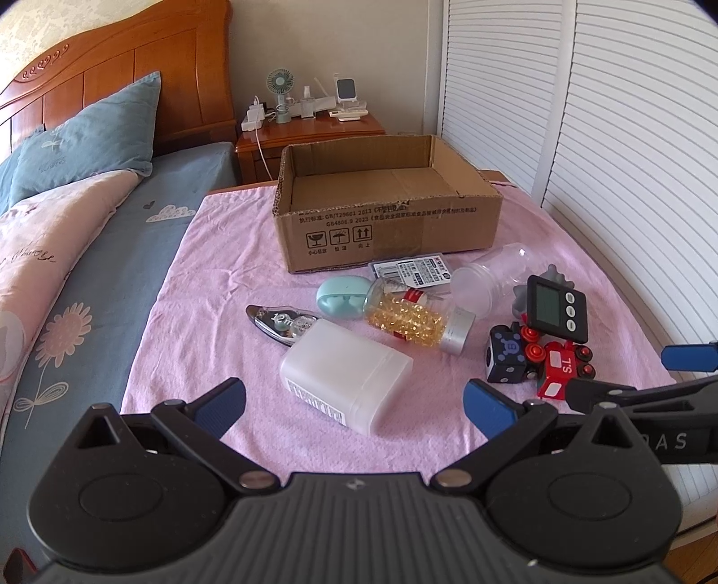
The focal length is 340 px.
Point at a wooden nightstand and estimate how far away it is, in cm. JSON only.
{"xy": [275, 136], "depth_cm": 94.5}
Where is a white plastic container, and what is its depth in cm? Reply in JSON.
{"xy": [345, 373], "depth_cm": 22.8}
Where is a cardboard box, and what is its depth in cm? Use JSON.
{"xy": [402, 214], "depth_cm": 33.4}
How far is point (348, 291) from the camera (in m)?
0.317
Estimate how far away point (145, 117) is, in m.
0.813
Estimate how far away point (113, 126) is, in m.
0.734
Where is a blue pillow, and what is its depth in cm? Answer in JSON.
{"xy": [111, 134], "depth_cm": 73.3}
